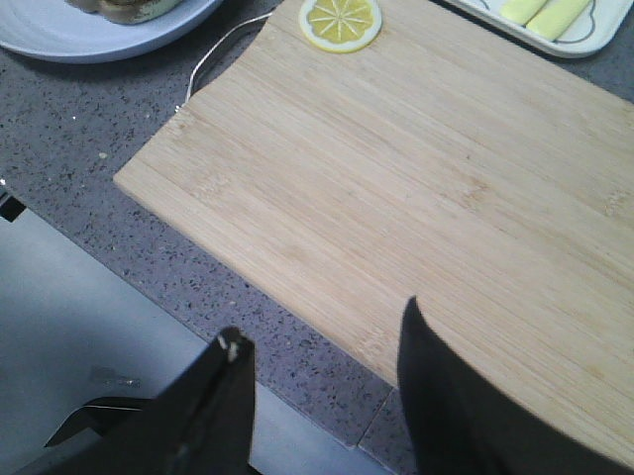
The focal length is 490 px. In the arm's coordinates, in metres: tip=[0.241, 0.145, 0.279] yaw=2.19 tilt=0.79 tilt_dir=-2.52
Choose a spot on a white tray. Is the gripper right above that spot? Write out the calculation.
White tray: at (595, 27)
Going straight down, the gripper lands at: (326, 411)
Gap right in the image ≈ 0.204 m
Gap up in the image ≈ 0.262 m
Image right, in the arm's axes = (cos(yaw), sin(yaw)) = (cos(2.19), sin(2.19)) = (-0.580, 0.814)
Image up, in the arm's axes = (-sin(yaw), cos(yaw)) = (-0.814, -0.580)
Move = gap right * image right + gap up * image up = 0.204 * (-0.580, 0.814) + 0.262 * (-0.814, -0.580) = (-0.332, 0.014) m
Target = tip + move = (0.241, 0.145) + (-0.332, 0.014) = (-0.091, 0.159) m
Length of the move = sqrt((-0.332)^2 + 0.014^2) = 0.332 m
Lined up (within 0.02 m)? 0.332 >= 0.02, so no
